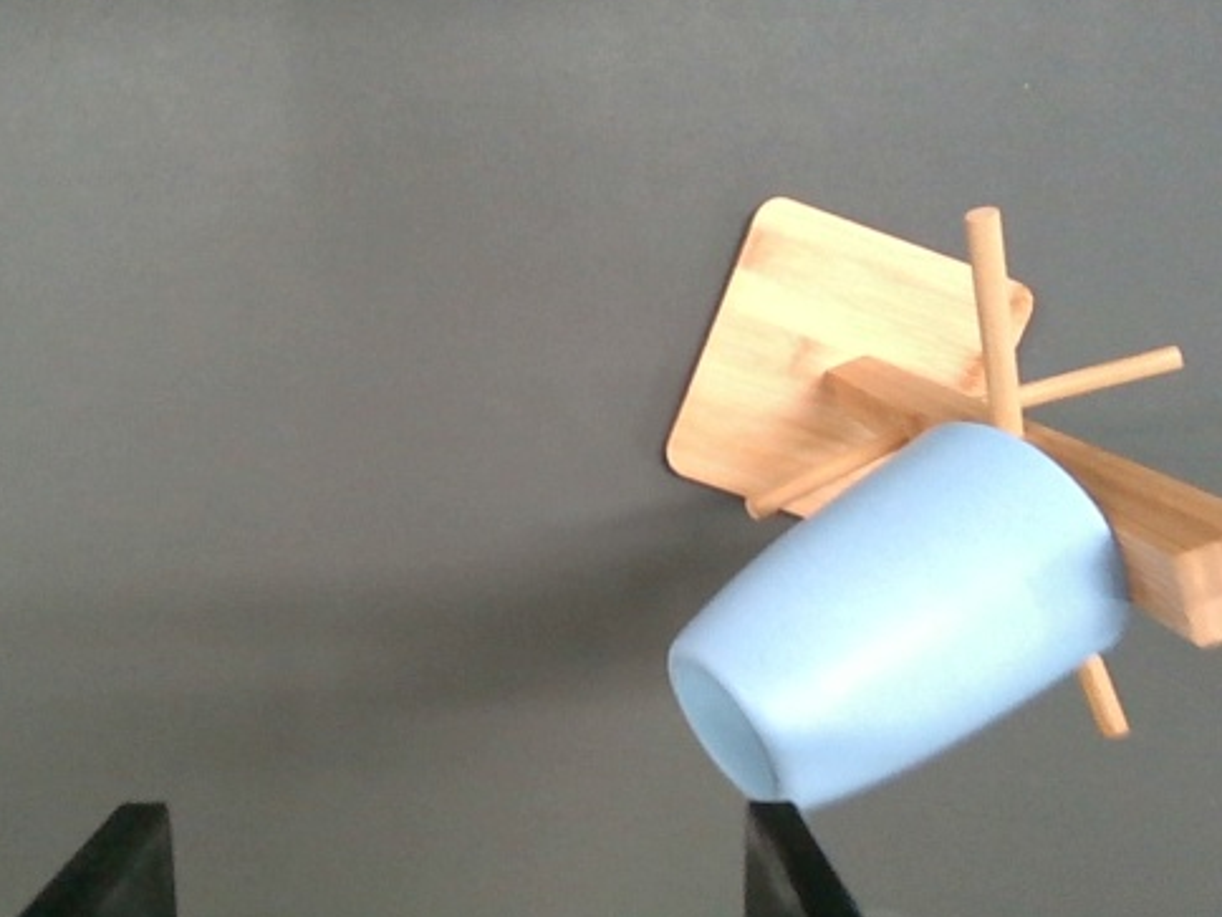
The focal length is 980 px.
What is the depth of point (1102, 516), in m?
0.262
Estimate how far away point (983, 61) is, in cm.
51.9
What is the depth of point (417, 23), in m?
0.530
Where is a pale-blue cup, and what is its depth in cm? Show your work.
Pixel: (955, 587)
Edge pixels: (701, 742), (1086, 496)
Size in the image = √((1086 − 701)² + (742 − 496)²) = 457 px
Real size ≈ 12.3 cm
Depth = focal length × real size / size in the image = 980 × 12.3 / 457 = 26.4 cm
